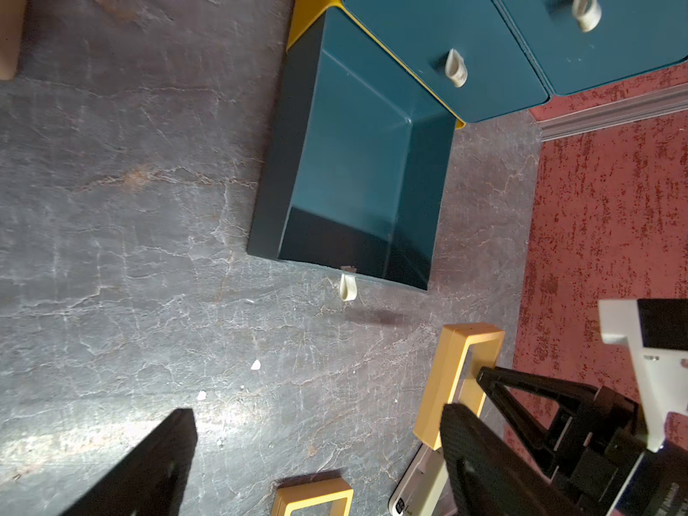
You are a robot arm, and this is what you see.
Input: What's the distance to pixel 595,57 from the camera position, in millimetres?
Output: 218 mm.
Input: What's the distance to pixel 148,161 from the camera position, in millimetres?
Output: 190 mm.
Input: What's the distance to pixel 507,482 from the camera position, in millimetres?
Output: 68 mm.
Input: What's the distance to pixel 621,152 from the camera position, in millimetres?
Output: 638 mm.
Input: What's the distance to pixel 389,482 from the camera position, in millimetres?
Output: 390 mm.
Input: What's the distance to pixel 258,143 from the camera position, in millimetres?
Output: 245 mm.
